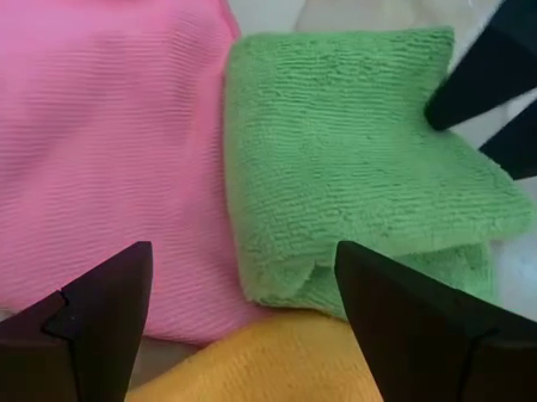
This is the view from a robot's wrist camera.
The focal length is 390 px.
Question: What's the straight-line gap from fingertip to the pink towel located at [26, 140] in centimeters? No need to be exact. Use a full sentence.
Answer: The pink towel located at [26, 140] is located 9 cm from the end effector's fingertips.

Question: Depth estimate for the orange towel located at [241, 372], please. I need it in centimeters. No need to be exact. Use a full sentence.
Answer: The photo places the orange towel located at [241, 372] at a depth of 13 cm.

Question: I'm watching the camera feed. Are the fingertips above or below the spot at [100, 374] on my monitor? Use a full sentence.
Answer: In the photo, the fingertips are above the spot at [100, 374].

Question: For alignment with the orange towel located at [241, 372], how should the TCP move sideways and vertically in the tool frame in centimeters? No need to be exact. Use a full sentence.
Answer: The lateral and vertical move bringing the gripper in line with the orange towel located at [241, 372] is 0 cm to the left and 4 cm down.

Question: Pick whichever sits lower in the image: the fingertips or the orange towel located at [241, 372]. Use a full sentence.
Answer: In the image, the orange towel located at [241, 372] appears lower than the fingertips.

